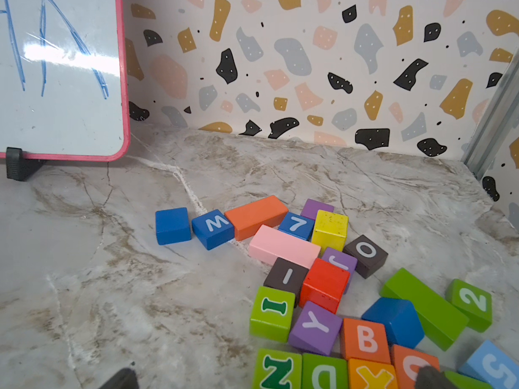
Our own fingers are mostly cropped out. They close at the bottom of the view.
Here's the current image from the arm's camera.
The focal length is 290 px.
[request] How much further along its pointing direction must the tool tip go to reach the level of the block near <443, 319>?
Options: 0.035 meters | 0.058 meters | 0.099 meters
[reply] 0.099 meters
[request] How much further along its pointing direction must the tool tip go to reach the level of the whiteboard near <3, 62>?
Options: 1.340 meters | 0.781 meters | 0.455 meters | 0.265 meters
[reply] 0.265 meters
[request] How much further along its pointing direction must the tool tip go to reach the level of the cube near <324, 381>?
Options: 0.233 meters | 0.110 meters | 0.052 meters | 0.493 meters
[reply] 0.052 meters
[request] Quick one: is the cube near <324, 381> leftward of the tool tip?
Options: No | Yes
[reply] No
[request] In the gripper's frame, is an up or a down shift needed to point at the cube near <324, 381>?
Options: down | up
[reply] down
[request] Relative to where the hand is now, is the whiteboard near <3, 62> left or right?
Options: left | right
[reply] left
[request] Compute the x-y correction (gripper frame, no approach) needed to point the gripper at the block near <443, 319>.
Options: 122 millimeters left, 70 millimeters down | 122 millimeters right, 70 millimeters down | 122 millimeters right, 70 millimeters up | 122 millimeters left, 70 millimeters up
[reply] 122 millimeters right, 70 millimeters down
